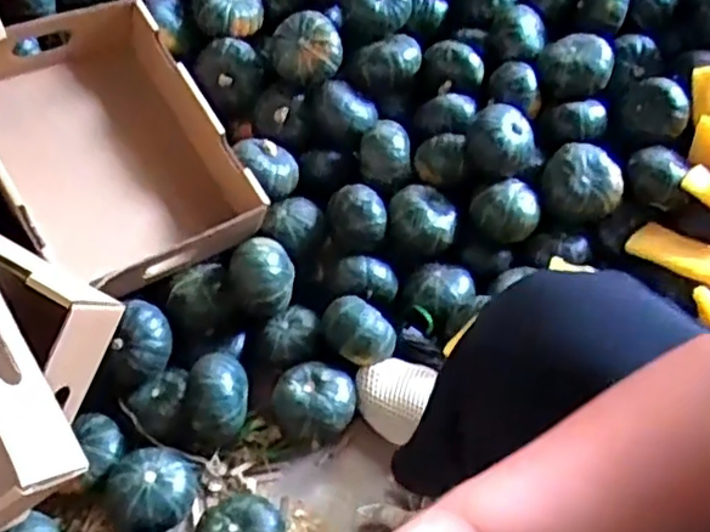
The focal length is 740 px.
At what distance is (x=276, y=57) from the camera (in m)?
1.04

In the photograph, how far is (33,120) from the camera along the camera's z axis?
2.990ft

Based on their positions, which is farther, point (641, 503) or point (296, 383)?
point (296, 383)

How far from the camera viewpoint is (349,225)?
962 mm

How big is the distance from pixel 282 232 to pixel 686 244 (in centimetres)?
50.5

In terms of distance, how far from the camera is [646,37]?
1020mm

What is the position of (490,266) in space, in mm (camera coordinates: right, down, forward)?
(175, 1, 955)

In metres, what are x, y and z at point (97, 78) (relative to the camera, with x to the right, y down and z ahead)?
(-0.357, -0.260, 1.036)

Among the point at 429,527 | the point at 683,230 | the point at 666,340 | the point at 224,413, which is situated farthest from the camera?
the point at 683,230

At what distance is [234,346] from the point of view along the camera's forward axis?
938 mm

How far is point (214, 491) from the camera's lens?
33.09 inches

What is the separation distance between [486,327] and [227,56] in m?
0.70

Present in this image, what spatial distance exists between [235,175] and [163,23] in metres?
0.28

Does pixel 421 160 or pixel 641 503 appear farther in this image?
pixel 421 160

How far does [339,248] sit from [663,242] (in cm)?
41.0

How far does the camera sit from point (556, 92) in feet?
3.39

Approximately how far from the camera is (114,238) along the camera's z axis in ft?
3.12

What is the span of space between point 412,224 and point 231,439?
337 millimetres

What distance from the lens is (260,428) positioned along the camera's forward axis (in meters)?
0.89

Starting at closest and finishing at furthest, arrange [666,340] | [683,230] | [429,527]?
[429,527] → [666,340] → [683,230]

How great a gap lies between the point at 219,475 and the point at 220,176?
376 mm

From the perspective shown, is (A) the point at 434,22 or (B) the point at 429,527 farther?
(A) the point at 434,22

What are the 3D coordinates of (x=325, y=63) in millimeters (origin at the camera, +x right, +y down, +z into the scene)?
(-41, -279, 1026)
